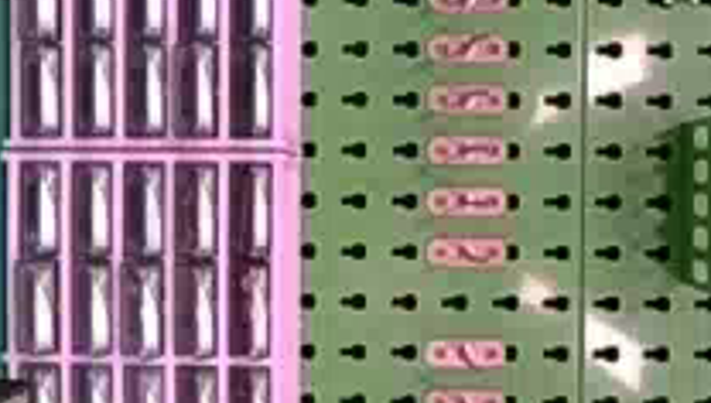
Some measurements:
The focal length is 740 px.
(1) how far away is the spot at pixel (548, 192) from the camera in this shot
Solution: 0.730 metres
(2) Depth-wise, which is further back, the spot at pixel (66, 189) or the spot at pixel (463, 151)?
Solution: the spot at pixel (463, 151)
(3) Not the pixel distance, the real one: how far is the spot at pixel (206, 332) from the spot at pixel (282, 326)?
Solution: 0.064 metres
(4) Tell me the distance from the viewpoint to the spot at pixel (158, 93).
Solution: 0.582 metres
